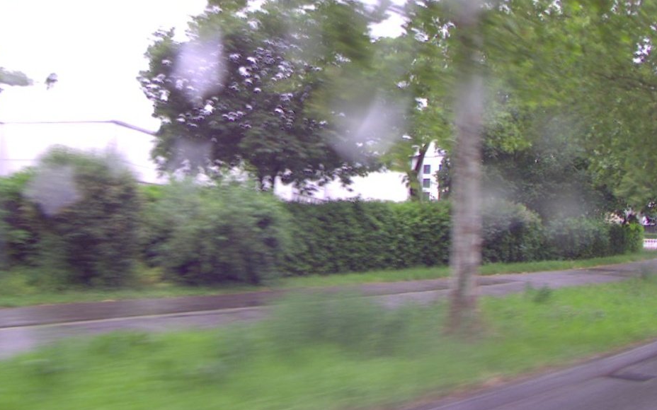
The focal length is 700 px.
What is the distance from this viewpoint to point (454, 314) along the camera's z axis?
1021 centimetres

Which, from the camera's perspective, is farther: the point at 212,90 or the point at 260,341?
the point at 212,90

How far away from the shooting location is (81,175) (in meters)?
13.2

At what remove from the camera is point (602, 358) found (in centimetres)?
861

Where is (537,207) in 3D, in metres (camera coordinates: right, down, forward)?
(10.87, 0.15, 38.58)

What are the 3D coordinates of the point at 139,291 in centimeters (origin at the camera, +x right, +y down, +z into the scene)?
(-376, 166, 1365)

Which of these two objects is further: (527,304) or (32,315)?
(527,304)

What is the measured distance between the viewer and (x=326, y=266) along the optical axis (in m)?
22.5

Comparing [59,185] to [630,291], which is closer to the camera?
[59,185]

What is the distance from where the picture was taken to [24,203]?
43.5 ft

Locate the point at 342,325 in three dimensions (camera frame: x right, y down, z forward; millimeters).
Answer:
(148, 1349, 8166)

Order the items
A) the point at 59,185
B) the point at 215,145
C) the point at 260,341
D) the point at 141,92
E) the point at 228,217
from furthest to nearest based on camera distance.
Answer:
the point at 215,145 → the point at 141,92 → the point at 228,217 → the point at 59,185 → the point at 260,341

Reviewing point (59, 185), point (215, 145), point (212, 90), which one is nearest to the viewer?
point (59, 185)

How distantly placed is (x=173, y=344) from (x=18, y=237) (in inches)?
336

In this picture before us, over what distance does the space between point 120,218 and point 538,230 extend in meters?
26.7

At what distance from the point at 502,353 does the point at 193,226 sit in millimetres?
7900

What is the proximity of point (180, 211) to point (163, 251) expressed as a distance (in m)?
0.98

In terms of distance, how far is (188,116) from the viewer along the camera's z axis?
75.7 ft

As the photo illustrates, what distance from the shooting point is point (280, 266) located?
17482mm

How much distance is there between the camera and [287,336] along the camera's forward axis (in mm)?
7381

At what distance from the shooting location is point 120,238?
1341 centimetres

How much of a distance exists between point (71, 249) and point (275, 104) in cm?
1015

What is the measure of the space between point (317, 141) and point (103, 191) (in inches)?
364
